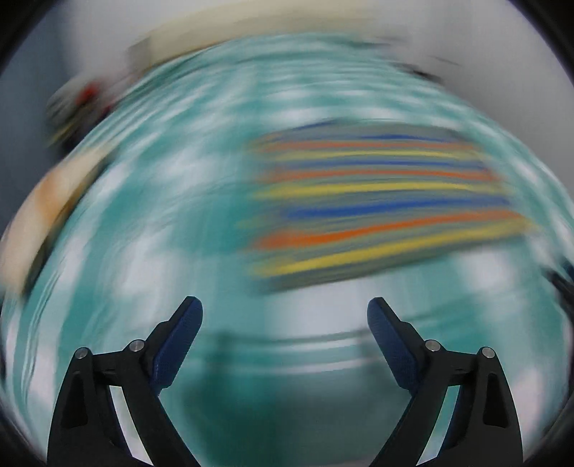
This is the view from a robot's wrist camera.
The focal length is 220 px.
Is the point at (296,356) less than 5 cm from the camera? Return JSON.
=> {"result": false}
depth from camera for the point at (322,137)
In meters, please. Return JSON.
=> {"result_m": 0.26}
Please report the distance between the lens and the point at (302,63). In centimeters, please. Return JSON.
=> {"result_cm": 81}
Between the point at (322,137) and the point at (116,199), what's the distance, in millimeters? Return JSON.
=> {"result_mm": 282}
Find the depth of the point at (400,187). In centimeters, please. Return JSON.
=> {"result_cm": 19}
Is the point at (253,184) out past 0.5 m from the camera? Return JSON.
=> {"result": false}
